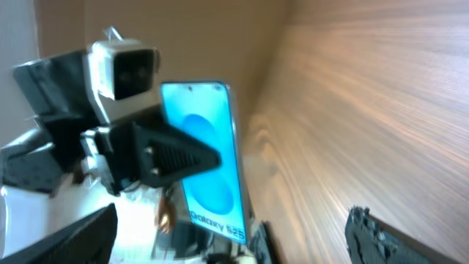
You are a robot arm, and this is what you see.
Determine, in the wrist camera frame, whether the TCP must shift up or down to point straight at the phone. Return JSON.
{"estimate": "up"}
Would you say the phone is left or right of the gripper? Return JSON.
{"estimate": "left"}
